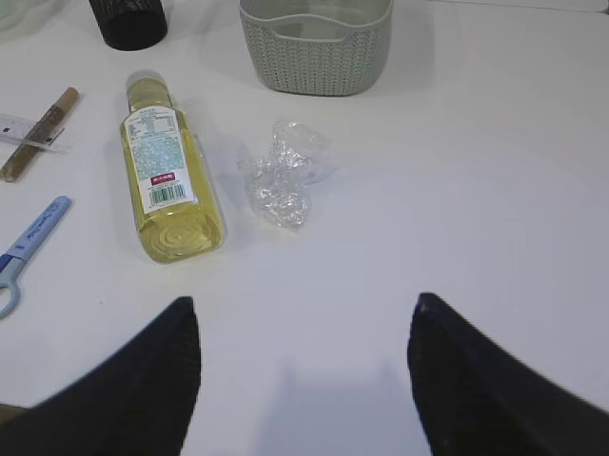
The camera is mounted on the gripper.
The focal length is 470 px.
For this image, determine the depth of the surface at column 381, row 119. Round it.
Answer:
The camera sees the surface at column 381, row 119 at a depth of 49 centimeters.
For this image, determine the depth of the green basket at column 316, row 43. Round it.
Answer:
The camera sees the green basket at column 316, row 43 at a depth of 44 centimeters.
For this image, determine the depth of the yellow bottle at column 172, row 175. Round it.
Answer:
The camera sees the yellow bottle at column 172, row 175 at a depth of 36 centimeters.
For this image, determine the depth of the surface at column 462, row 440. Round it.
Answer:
The camera sees the surface at column 462, row 440 at a depth of 9 centimeters.
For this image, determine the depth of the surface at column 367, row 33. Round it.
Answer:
The camera sees the surface at column 367, row 33 at a depth of 44 centimeters.
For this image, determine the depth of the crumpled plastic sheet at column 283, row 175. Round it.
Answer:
The camera sees the crumpled plastic sheet at column 283, row 175 at a depth of 44 centimeters.
